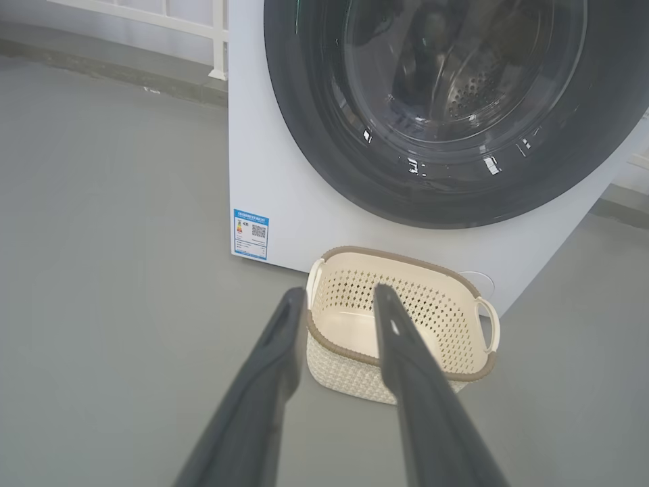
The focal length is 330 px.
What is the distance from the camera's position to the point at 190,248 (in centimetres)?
65.9

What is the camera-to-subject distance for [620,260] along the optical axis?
0.917 meters

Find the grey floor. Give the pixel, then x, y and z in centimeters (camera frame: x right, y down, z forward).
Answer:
[53,270], at (-45.0, 4.5, 56.9)

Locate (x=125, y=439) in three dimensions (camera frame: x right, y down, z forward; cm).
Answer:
(-23.4, 23.1, 40.2)

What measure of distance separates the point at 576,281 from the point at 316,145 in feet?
2.553

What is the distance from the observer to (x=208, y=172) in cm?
88.0

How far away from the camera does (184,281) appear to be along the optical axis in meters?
0.598

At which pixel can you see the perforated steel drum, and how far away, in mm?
(471, 88), 411 mm

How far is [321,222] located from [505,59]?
34.7cm

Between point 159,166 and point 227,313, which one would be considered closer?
point 227,313

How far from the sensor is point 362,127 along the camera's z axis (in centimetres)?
45.9

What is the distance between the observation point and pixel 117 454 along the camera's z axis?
38.8 cm

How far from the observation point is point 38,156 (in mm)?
804

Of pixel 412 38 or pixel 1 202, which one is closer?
pixel 412 38

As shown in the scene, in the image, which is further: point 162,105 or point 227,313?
point 162,105

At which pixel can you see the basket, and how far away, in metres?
(388, 260), 0.556 metres

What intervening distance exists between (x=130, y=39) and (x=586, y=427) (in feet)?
5.783

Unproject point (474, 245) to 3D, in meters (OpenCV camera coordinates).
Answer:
(0.251, 0.003, 0.534)

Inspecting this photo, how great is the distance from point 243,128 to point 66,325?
15.20 inches

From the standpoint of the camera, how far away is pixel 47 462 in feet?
1.217
